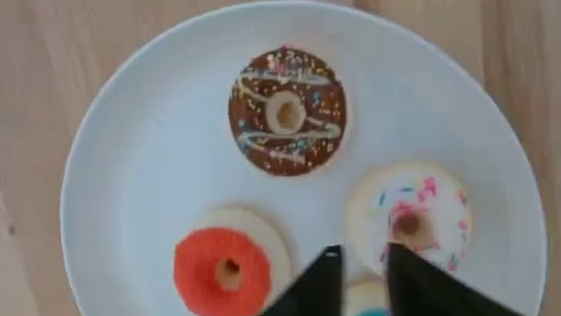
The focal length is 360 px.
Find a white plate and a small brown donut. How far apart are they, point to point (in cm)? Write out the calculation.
White plate: at (157, 166), depth ≈ 15.3 cm
Small brown donut: at (287, 115), depth ≈ 13.7 cm
Difference across the image ≈ 6.1 cm
Depth difference = 15.3 − 13.7 = 1.6 cm
Straight-line distance = √(difference across the image² + depth difference²) = √(6.1² + 1.6²) = 6.3 cm
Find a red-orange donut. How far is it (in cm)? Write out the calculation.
Location: (217, 247)
Opposite edges: (174, 274), (268, 274)
Span in the image = 268 − 174 = 94 px
Actual span ≈ 4.0 cm
Distance = focal length × actual span ÷ span in the image = 360 × 4.0 ÷ 94 = 15.3 cm
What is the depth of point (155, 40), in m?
0.133
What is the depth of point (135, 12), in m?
0.152
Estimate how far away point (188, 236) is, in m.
0.147
